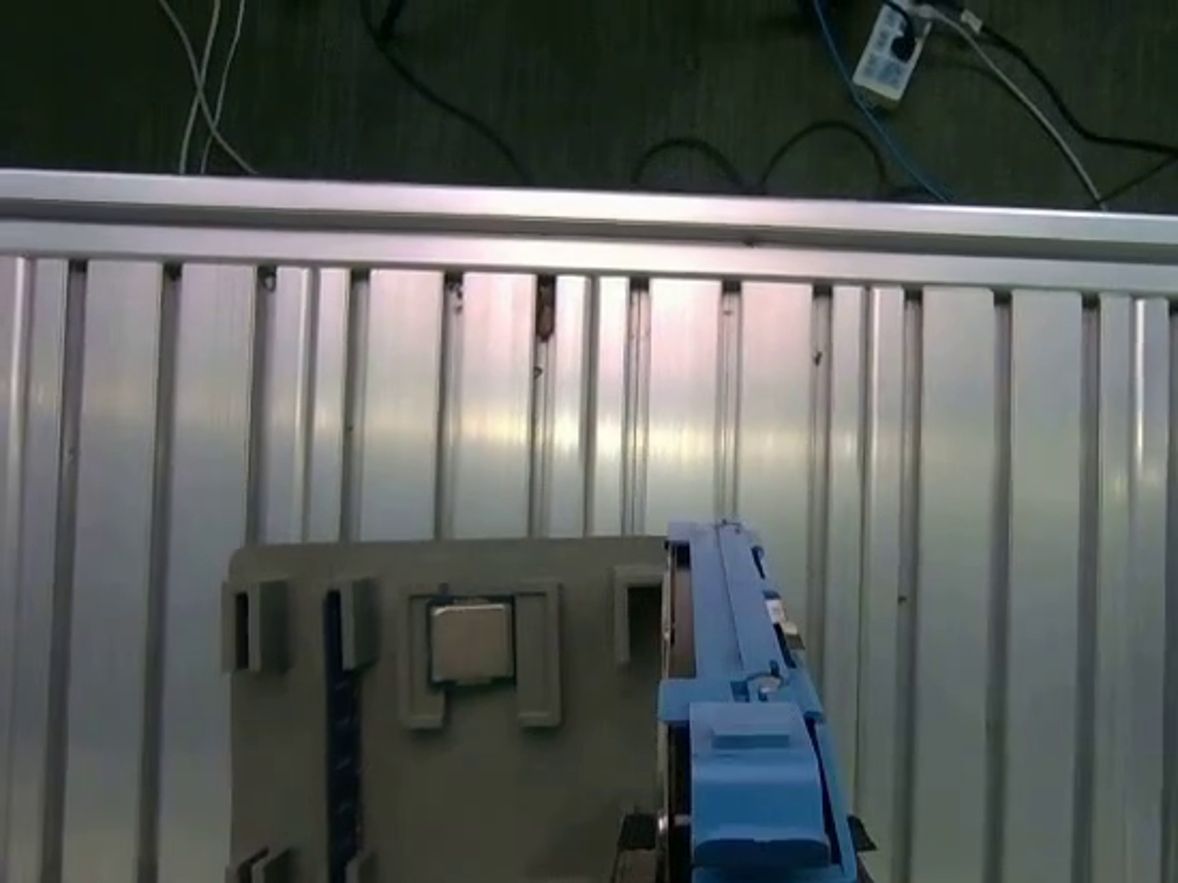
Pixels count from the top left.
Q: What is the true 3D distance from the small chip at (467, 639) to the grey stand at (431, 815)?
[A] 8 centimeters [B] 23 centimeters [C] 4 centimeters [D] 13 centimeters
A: [A]
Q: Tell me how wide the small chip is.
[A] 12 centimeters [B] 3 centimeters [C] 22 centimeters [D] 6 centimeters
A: [B]
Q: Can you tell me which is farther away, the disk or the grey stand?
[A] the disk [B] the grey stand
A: [B]
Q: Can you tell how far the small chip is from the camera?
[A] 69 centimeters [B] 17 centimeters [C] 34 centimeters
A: [C]
